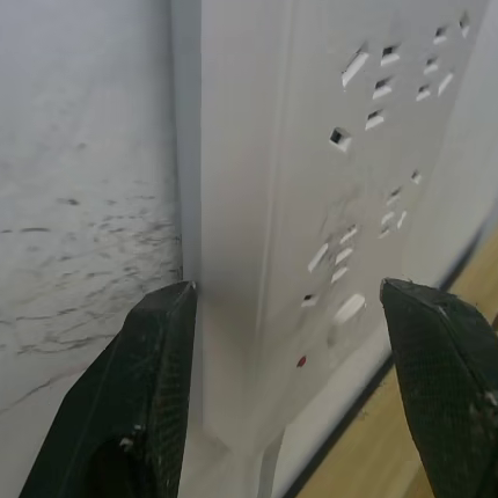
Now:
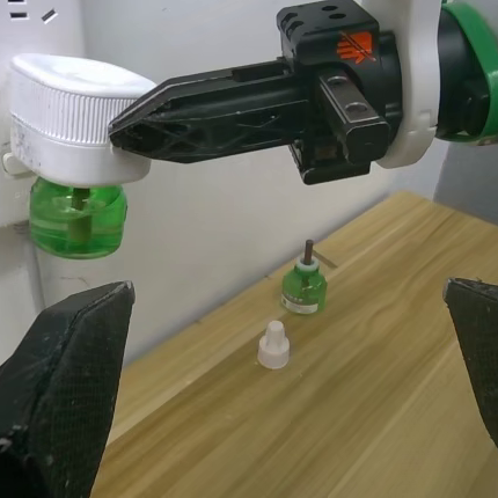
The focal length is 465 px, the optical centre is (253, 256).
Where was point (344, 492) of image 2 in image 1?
out of view
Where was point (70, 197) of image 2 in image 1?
hidden
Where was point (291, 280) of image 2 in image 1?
hidden
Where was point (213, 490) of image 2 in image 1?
out of view
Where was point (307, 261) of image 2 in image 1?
hidden
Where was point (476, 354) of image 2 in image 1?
on the gripper
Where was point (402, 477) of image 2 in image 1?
out of view
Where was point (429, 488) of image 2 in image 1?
out of view
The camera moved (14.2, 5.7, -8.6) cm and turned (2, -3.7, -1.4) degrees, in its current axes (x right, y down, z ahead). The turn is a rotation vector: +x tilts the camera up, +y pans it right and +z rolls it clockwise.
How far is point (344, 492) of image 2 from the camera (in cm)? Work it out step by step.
In image 1: out of view, so can't triangulate
Depth ≈ 33.3 cm
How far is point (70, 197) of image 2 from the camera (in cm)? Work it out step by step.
In image 1: hidden, so can't triangulate
Depth ≈ 20.4 cm
